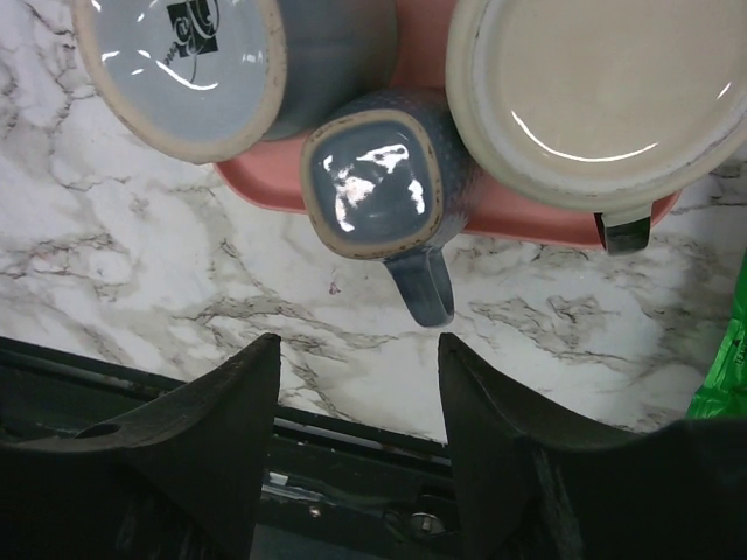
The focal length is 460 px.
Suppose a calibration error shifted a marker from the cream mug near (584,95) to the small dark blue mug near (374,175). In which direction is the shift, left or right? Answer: left
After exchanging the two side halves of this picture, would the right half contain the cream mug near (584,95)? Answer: no
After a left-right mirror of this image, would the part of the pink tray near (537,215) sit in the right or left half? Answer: left
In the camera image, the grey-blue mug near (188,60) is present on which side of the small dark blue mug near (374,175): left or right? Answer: left
